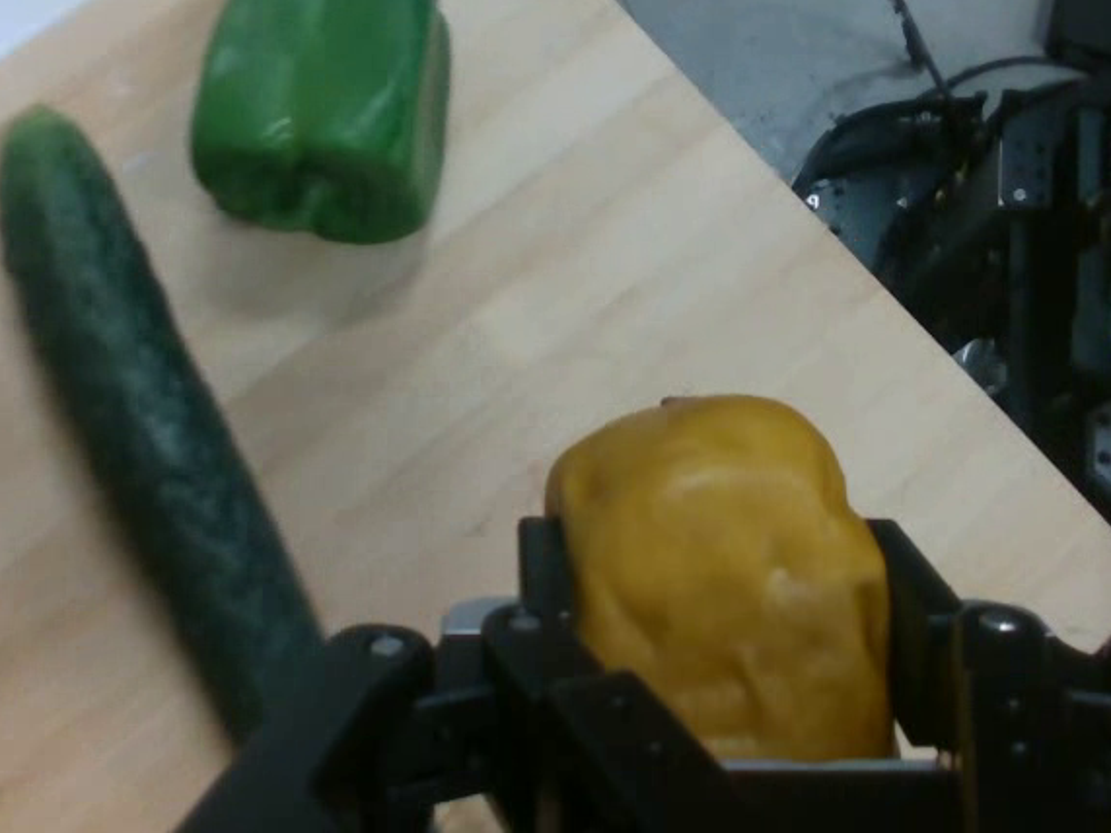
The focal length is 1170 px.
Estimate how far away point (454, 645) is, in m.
0.144
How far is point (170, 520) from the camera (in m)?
0.309
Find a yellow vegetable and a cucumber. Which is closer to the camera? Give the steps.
Yellow vegetable: pixel (722, 573), depth ≈ 15.9 cm
Cucumber: pixel (133, 417), depth ≈ 31.4 cm
Compare the depths: 15.9 < 31.4
Answer: yellow vegetable
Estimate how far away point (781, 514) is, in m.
0.164
